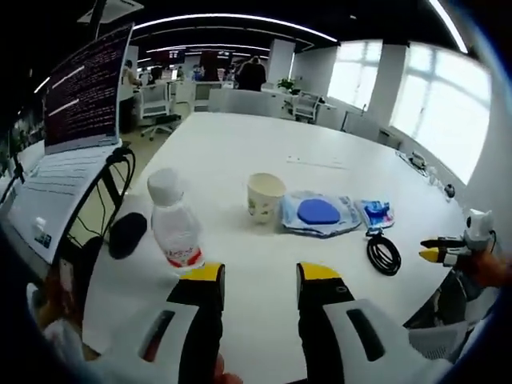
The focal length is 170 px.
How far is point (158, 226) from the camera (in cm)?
13.5
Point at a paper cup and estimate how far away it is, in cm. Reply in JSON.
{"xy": [266, 196], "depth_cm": 28.2}
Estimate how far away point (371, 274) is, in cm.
25.8
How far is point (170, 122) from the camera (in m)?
2.698
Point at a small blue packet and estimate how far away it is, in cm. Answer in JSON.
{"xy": [376, 213], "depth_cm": 38.7}
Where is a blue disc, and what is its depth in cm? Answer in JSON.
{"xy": [318, 213], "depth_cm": 36.7}
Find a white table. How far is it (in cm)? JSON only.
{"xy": [232, 145], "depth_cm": 60.6}
